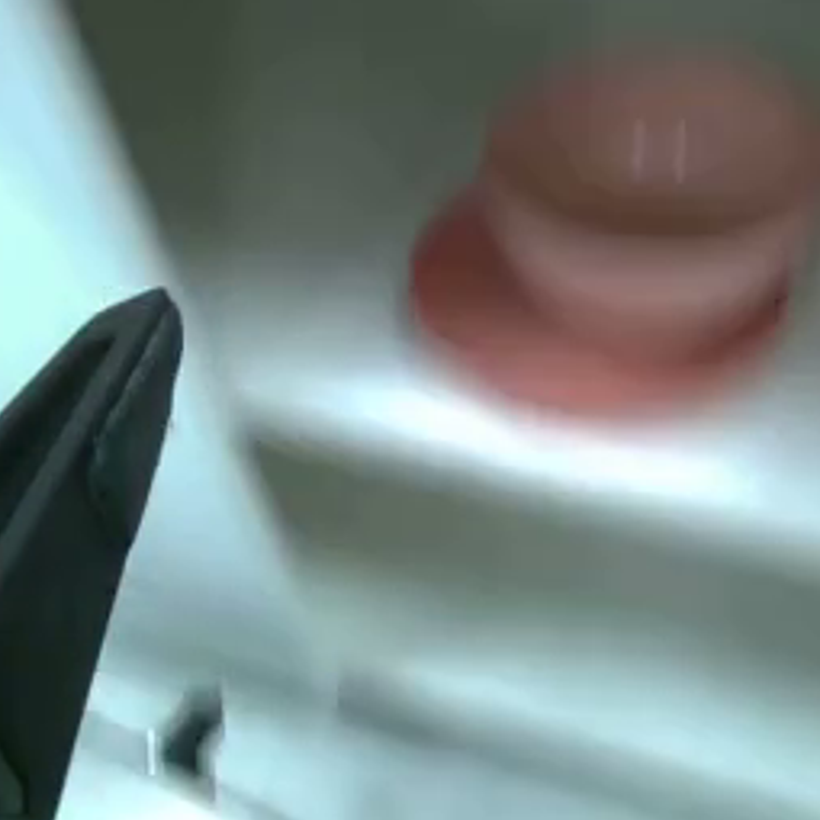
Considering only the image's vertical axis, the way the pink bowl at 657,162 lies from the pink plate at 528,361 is up.
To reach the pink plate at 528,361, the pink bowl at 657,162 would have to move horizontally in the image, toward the left.
